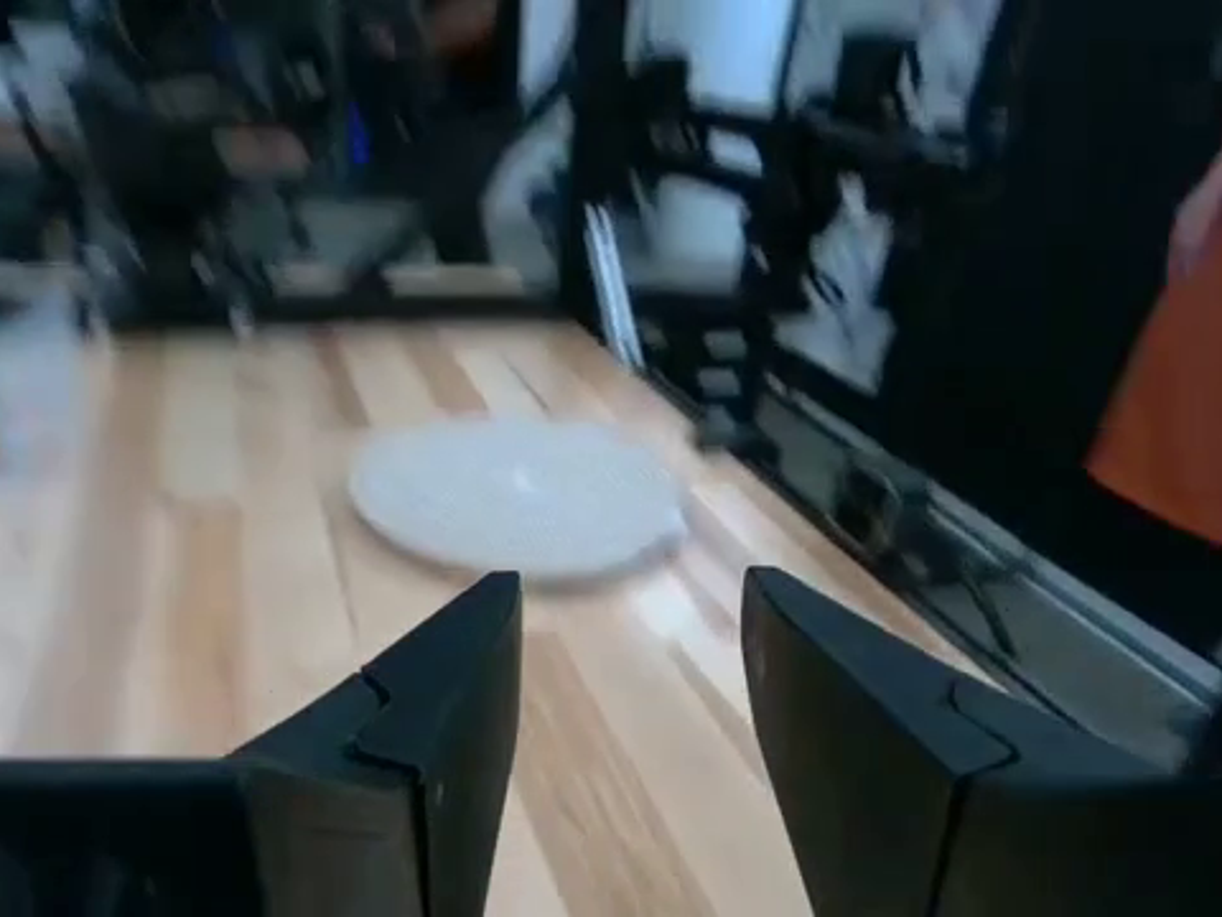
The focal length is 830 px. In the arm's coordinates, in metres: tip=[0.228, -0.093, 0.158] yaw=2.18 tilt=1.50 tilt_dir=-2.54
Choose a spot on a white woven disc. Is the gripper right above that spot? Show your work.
White woven disc: at (538, 497)
Spot straight below the gripper: below the picture
Error right in the picture ≈ -0.011 m
Error up in the picture ≈ 0.339 m
Picture right, in the arm's axes = (cos(yaw), sin(yaw)) = (cos(2.18), sin(2.18)) = (-0.572, 0.820)
Picture up, in the arm's axes = (-sin(yaw), cos(yaw)) = (-0.820, -0.572)
Move = error right × picture right + error up × picture up = -0.011 × (-0.572, 0.820) + 0.339 × (-0.820, -0.572) = (-0.272, -0.203) m
Target = tip + move = (0.228, -0.093) + (-0.272, -0.203) = (-0.044, -0.296) m
Distance to move = √((-0.272)² + (-0.203)²) = 0.339 m
Lined up (within 0.02 m)? 0.339 ≥ 0.02, so no
